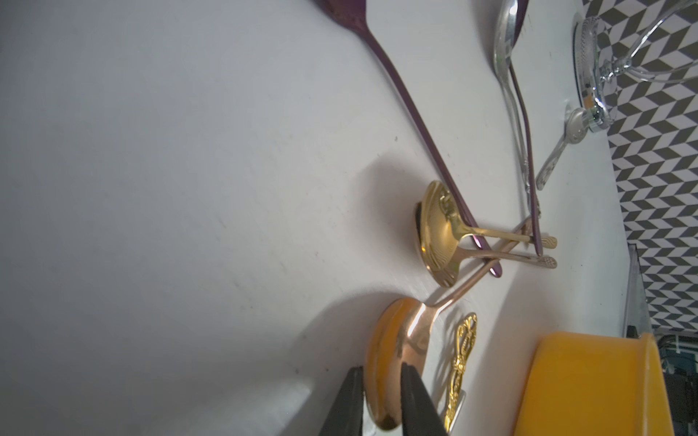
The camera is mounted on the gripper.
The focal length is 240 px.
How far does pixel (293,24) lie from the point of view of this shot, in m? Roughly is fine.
0.09 metres
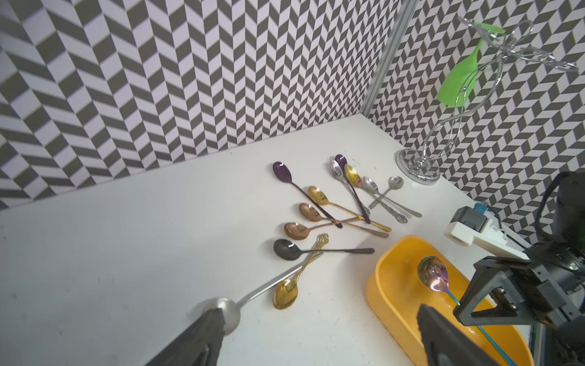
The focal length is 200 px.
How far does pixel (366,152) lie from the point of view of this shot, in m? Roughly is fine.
0.68 metres
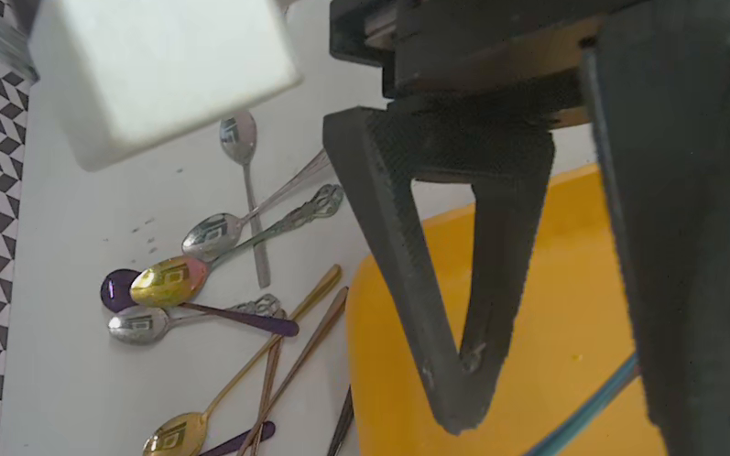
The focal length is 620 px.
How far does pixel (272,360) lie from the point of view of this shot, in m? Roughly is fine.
0.47 metres
